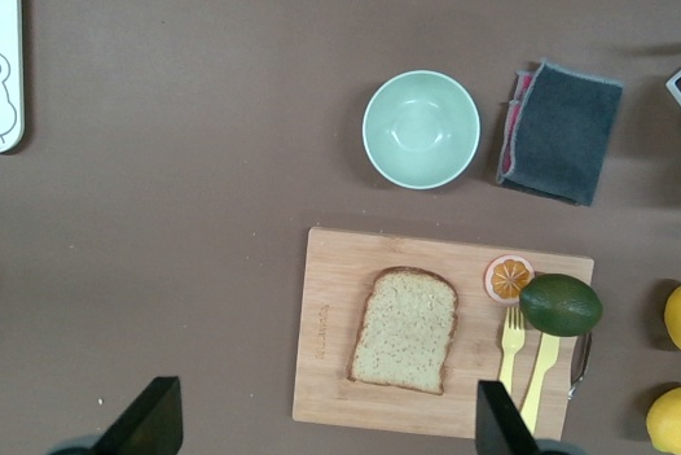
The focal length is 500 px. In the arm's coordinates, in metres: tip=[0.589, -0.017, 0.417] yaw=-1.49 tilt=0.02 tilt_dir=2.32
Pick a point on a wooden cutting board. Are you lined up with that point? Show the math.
Wooden cutting board: at (345, 259)
Going straight down, the gripper lands at: (358, 215)
Error right in the image ≈ -0.016 m
Error up in the image ≈ -0.050 m
Image right, in the arm's axes = (cos(yaw), sin(yaw)) = (cos(-1.49), sin(-1.49)) = (0.081, -0.997)
Image up, in the arm's axes = (-sin(yaw), cos(yaw)) = (0.997, 0.081)
Move = error right * image right + error up * image up = -0.016 * (0.081, -0.997) + (-0.050) * (0.997, 0.081) = (-0.051, 0.012) m
Target = tip + move = (0.589, -0.017) + (-0.051, 0.012) = (0.538, -0.005) m
Length of the move = sqrt((-0.051)^2 + 0.012^2) = 0.052 m
Lined up (within 0.02 m)? 0.052 >= 0.02, so no
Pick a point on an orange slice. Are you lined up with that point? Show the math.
Orange slice: at (509, 272)
Going straight down, the gripper lands at: (358, 215)
Error right in the image ≈ 0.171 m
Error up in the image ≈ -0.066 m
Image right, in the arm's axes = (cos(yaw), sin(yaw)) = (cos(-1.49), sin(-1.49)) = (0.081, -0.997)
Image up, in the arm's axes = (-sin(yaw), cos(yaw)) = (0.997, 0.081)
Move = error right * image right + error up * image up = 0.171 * (0.081, -0.997) + (-0.066) * (0.997, 0.081) = (-0.052, -0.176) m
Target = tip + move = (0.589, -0.017) + (-0.052, -0.176) = (0.537, -0.193) m
Length of the move = sqrt((-0.052)^2 + (-0.176)^2) = 0.184 m
Lined up (within 0.02 m)? 0.184 >= 0.02, so no
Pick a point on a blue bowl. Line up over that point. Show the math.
Blue bowl: at (422, 116)
Going straight down, the gripper lands at: (358, 215)
Error right in the image ≈ 0.072 m
Error up in the image ≈ 0.111 m
Image right, in the arm's axes = (cos(yaw), sin(yaw)) = (cos(-1.49), sin(-1.49)) = (0.081, -0.997)
Image up, in the arm's axes = (-sin(yaw), cos(yaw)) = (0.997, 0.081)
Move = error right * image right + error up * image up = 0.072 * (0.081, -0.997) + 0.111 * (0.997, 0.081) = (0.116, -0.063) m
Target = tip + move = (0.589, -0.017) + (0.116, -0.063) = (0.705, -0.080) m
Length of the move = sqrt(0.116^2 + (-0.063)^2) = 0.132 m
Lined up already (within 0.02 m)? 0.132 >= 0.02, so no
